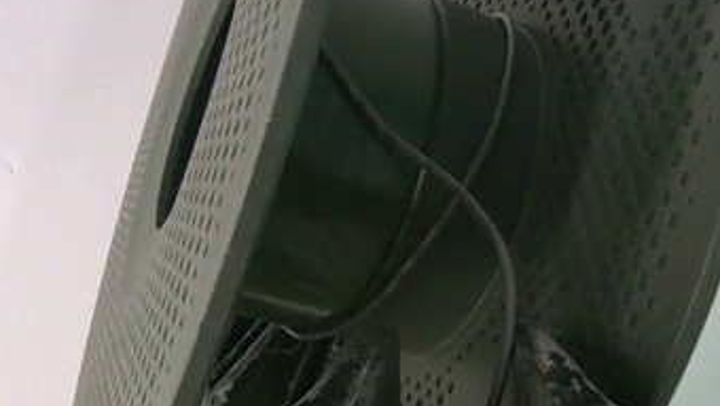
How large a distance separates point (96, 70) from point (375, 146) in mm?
529

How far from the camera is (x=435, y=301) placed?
183mm

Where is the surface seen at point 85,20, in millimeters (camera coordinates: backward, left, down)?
(-667, 189, -127)

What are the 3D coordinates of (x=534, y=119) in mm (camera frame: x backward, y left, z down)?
(-176, -34, -16)

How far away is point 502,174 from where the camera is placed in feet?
0.58

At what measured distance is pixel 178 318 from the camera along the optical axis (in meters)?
0.14

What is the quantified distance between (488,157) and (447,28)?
0.03 meters

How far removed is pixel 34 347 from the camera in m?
0.65

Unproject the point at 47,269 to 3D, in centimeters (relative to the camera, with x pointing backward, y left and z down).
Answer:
(-65.4, 21.4, 4.7)

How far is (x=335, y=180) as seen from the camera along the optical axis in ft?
0.58

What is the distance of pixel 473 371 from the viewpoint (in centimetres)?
16.8

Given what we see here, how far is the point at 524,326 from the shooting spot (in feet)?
0.49

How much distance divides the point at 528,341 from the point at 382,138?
58 millimetres

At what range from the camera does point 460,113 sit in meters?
0.18

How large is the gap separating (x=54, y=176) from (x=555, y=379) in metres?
0.59

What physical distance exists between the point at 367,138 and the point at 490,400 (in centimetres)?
5.5

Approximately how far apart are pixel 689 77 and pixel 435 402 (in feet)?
0.27

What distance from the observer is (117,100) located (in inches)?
26.32
